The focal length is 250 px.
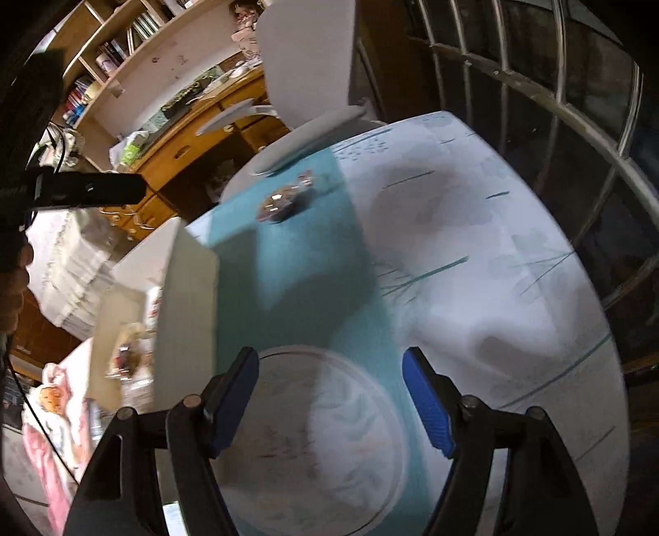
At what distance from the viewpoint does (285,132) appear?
2.861 ft

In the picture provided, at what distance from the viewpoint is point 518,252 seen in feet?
0.60

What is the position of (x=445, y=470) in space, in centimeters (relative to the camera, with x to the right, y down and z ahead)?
(8.6, 14.0, 13.7)

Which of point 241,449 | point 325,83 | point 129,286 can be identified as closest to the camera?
point 241,449

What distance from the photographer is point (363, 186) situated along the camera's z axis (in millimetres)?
281

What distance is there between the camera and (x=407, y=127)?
306 mm

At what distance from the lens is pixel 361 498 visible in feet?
0.48

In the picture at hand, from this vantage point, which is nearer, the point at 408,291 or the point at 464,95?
the point at 408,291

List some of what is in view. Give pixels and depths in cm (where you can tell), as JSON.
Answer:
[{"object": "wooden desk", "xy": [197, 123], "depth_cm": 71.6}, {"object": "pink bedcover", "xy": [57, 492]}]

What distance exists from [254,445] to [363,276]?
19.4 cm

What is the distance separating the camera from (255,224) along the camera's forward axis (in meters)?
0.32

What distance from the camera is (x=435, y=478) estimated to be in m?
0.14

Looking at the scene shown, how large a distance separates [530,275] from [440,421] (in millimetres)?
179

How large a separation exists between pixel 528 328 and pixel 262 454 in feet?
0.85

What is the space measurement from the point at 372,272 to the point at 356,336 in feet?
0.20

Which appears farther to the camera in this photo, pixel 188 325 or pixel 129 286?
pixel 129 286

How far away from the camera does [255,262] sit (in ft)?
0.96

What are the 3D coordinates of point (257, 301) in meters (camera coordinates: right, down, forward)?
(-0.080, 0.019, 0.266)
